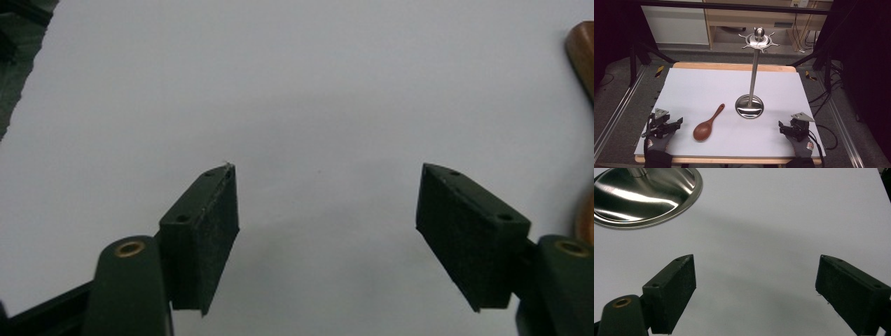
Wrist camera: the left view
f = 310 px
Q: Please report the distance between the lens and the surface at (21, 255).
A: That's 120 mm.
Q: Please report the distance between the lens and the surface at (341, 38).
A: That's 200 mm.
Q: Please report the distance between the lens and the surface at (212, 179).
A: That's 90 mm.
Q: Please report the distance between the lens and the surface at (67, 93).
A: That's 168 mm.
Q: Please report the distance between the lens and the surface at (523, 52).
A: That's 198 mm.
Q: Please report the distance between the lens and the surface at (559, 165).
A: That's 152 mm.
